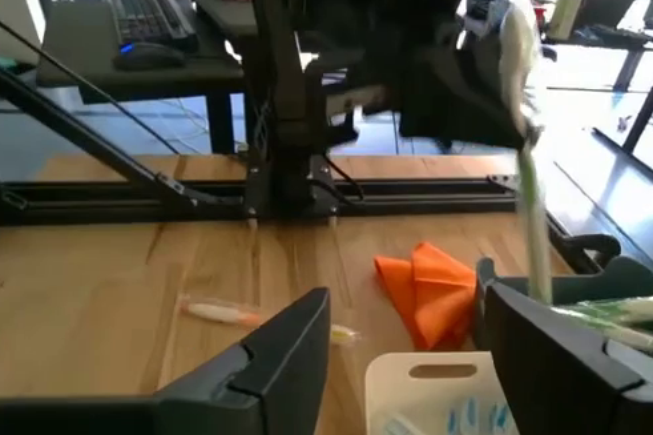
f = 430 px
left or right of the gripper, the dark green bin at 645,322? right
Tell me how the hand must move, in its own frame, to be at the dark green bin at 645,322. right: 10.2 inches / down: 7.2 inches / forward: 10.6 inches
